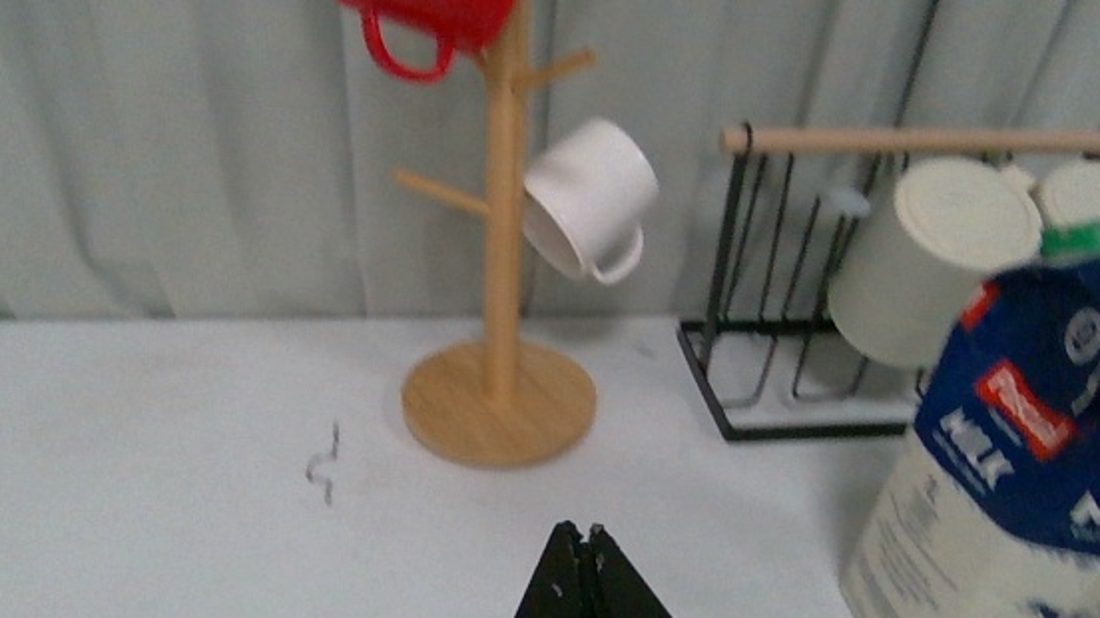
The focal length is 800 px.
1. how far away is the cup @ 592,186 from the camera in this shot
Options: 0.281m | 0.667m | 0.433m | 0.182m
0.433m
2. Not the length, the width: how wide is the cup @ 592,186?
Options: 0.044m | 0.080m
0.080m
